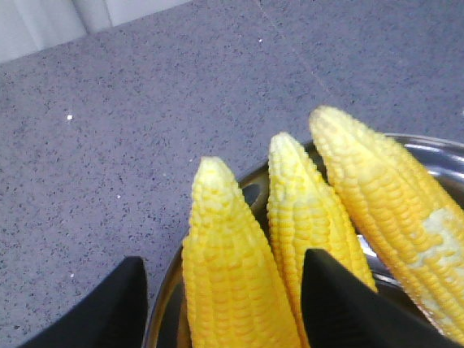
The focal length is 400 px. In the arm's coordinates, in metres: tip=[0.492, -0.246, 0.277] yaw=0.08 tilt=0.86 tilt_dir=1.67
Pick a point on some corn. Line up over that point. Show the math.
Corn: at (418, 231)
Spot straight below the gripper: (221, 308)
Error right in the image ≈ 0.092 m
Error up in the image ≈ 0.038 m
Image right, in the arm's axes = (cos(yaw), sin(yaw)) = (cos(0.08), sin(0.08)) = (0.997, 0.080)
Image up, in the arm's axes = (-sin(yaw), cos(yaw)) = (-0.080, 0.997)
Move = error right × image right + error up × image up = 0.092 × (0.997, 0.080) + 0.038 × (-0.080, 0.997) = (0.089, 0.045) m
New position = tip + move = (0.492, -0.246) + (0.089, 0.045) = (0.581, -0.201) m
Distance to move = √(0.089² + 0.045²) = 0.100 m
Lined up already (within 0.02 m)? 0.100 ≥ 0.02, so no
